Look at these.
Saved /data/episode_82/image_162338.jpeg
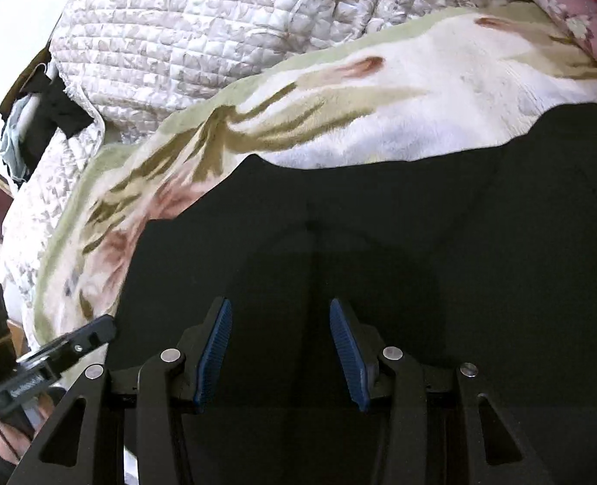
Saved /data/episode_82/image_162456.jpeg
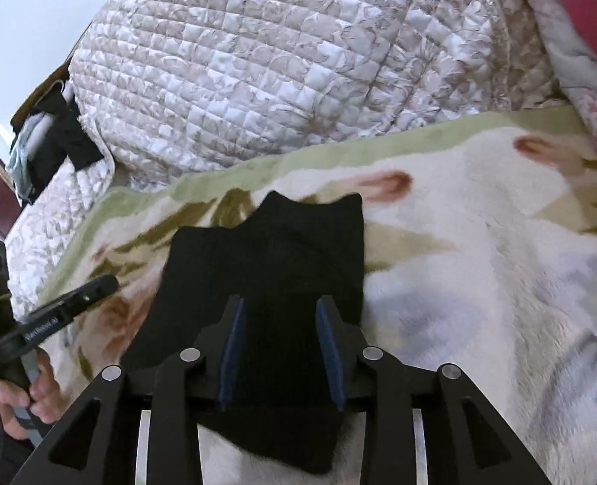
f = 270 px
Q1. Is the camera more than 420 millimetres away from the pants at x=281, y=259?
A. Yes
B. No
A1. B

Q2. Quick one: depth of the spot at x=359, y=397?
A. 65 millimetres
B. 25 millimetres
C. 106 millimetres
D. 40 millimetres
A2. A

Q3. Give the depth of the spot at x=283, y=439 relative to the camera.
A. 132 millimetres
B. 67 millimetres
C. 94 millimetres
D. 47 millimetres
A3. A

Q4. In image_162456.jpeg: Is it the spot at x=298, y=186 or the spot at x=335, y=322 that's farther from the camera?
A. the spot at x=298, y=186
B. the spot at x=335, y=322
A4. A

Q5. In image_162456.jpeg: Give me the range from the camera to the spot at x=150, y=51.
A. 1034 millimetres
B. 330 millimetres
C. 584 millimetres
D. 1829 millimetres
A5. B

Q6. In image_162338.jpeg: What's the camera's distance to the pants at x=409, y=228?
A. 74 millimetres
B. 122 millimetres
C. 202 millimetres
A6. B

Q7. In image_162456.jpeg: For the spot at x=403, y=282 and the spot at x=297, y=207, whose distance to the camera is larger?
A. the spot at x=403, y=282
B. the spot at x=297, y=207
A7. B

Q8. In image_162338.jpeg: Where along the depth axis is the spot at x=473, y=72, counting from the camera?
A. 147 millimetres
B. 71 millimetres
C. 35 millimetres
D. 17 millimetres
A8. A

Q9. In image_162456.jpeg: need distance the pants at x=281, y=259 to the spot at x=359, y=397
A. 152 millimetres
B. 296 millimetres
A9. A

